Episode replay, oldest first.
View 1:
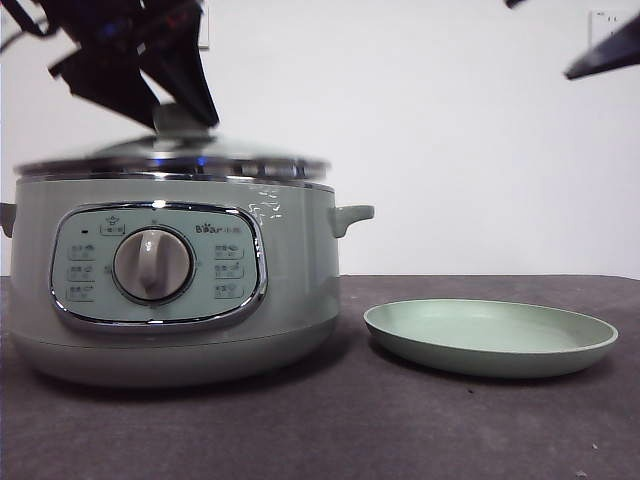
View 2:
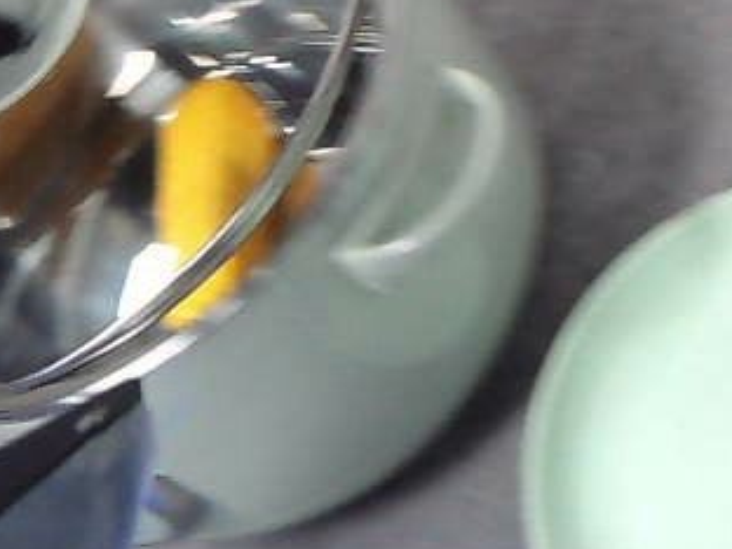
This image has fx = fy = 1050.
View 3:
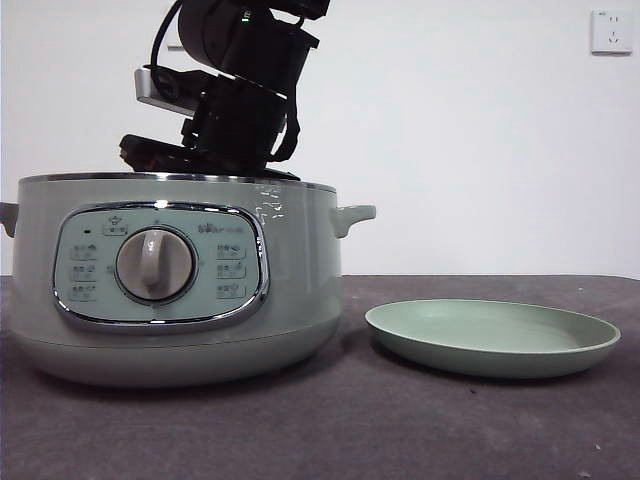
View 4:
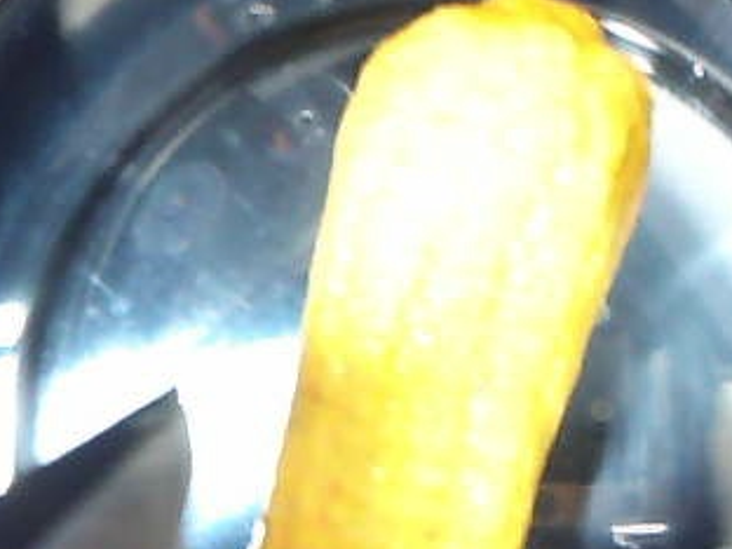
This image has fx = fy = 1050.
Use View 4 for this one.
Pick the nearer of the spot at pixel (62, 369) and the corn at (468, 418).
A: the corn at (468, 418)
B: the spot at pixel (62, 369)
A
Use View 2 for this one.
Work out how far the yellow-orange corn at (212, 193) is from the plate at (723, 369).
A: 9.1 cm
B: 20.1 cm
B
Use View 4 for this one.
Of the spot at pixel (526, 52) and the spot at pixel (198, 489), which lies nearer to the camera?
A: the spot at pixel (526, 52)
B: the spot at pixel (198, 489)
A
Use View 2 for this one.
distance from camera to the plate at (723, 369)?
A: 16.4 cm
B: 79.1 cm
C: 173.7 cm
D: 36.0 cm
D
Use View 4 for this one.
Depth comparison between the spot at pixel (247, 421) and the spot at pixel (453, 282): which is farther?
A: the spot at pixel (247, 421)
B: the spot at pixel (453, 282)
A
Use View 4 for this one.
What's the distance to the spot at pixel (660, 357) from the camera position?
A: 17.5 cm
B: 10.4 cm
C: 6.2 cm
A
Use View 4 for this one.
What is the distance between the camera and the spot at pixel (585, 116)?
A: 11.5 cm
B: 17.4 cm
A
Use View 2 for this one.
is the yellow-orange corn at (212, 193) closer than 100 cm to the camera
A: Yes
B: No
A
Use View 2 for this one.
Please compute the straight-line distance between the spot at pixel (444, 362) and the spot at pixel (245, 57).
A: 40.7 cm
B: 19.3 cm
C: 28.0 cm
B
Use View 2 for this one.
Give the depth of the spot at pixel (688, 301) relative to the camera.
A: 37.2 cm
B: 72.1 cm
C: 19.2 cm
A
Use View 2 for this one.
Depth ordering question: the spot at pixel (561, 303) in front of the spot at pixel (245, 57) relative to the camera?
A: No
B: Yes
B
